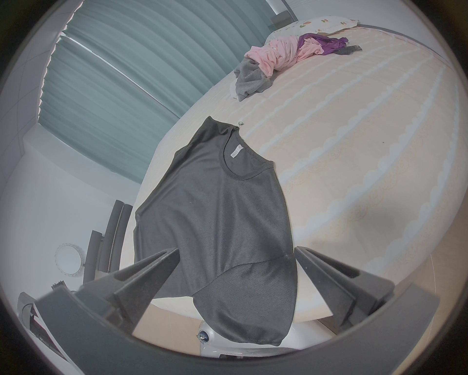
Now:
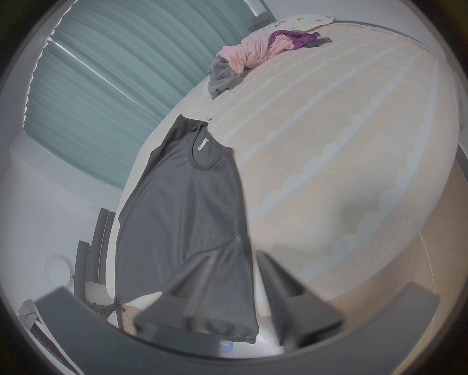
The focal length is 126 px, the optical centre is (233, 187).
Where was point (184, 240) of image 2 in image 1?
[221, 251]
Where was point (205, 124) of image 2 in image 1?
[237, 128]
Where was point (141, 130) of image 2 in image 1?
[159, 126]
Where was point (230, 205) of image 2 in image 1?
[274, 222]
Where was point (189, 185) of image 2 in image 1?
[224, 194]
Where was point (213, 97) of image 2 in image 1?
[240, 99]
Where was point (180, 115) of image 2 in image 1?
[209, 117]
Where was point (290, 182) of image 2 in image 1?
[334, 206]
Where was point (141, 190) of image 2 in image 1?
[163, 189]
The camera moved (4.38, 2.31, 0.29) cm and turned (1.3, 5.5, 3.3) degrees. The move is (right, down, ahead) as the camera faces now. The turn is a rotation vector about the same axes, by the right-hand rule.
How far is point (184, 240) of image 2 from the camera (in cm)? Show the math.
In image 1: (221, 251)
Lens distortion: too large to triangulate
Depth ≈ 17.2 cm
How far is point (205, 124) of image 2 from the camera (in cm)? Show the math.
In image 1: (237, 128)
Lens distortion: too large to triangulate
Depth ≈ 30.7 cm
